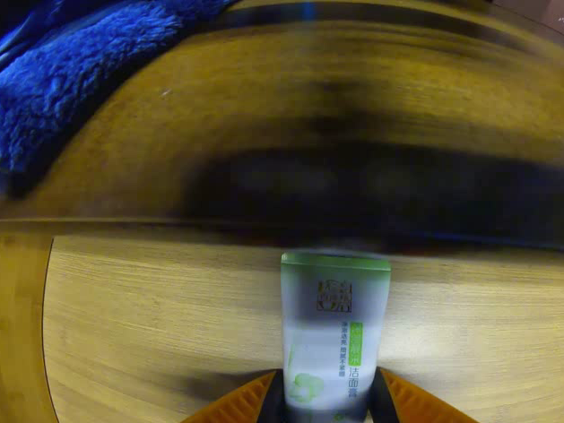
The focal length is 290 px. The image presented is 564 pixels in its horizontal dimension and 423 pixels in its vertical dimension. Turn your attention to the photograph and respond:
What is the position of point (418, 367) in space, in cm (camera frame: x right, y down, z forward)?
(7.1, 9.4, 12.3)

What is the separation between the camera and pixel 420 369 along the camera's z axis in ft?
0.400

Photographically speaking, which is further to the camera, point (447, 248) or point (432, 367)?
point (447, 248)

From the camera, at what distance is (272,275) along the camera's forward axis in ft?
0.512

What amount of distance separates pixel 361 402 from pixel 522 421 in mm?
129

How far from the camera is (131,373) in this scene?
0.473 ft

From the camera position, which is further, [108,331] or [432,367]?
[108,331]

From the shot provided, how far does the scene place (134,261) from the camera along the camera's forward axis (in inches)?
6.85

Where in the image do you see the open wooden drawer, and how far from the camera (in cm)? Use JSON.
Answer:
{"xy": [153, 332], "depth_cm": 15.3}

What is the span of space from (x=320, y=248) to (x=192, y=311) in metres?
0.085

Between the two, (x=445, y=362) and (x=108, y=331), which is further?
(x=108, y=331)

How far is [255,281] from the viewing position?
156mm

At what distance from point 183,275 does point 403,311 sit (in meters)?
0.128

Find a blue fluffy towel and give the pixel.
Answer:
(108,54)

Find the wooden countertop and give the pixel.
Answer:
[377, 99]

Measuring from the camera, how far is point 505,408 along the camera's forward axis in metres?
0.097

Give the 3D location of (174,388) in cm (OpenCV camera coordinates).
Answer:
(-7.1, 11.5, 13.7)

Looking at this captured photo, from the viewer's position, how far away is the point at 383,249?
15.1 cm

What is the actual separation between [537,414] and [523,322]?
84 millimetres

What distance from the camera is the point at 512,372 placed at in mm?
108
